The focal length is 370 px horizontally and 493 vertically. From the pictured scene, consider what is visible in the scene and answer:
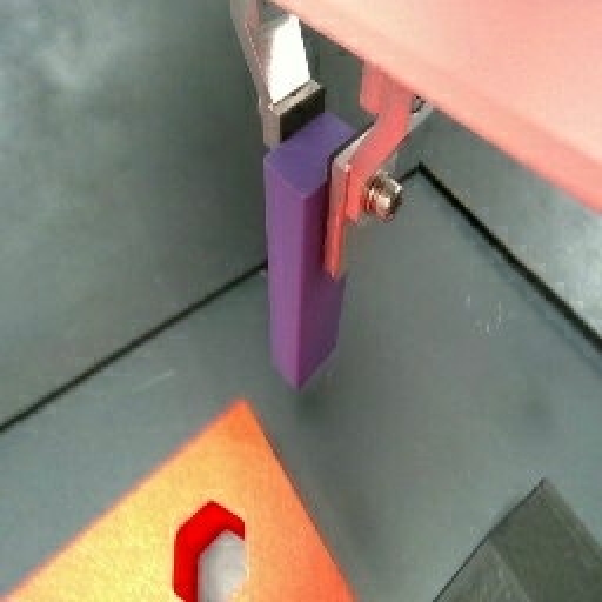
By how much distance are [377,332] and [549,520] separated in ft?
0.432

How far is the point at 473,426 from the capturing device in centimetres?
24.3

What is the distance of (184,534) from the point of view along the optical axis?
6.98 inches

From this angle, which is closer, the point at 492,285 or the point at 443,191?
the point at 492,285

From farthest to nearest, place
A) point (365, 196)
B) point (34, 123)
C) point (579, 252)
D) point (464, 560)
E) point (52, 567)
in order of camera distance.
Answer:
point (579, 252) → point (34, 123) → point (464, 560) → point (52, 567) → point (365, 196)

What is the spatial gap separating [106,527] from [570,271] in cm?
33.1

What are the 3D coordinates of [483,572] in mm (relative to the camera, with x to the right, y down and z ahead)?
(103, 110, 199)

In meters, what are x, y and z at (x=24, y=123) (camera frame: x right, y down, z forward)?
(-0.169, -0.085, 0.229)

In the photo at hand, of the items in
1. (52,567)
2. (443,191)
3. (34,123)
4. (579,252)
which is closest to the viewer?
(52,567)

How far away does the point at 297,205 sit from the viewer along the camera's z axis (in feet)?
0.407

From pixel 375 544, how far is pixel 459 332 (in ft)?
0.442

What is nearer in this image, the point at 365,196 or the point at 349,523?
the point at 365,196

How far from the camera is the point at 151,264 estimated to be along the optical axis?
0.267m

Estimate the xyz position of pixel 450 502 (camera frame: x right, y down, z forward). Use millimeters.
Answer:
(95, 90, 222)

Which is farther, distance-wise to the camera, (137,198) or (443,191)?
(443,191)

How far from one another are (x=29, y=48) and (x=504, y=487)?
0.357 m

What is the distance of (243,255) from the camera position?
11.54 inches

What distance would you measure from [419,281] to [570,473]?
137 mm

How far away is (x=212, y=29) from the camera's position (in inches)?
10.52

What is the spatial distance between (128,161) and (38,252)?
0.073m

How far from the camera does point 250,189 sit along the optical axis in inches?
11.45

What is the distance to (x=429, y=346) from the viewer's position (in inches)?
10.68

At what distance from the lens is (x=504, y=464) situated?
9.11 inches
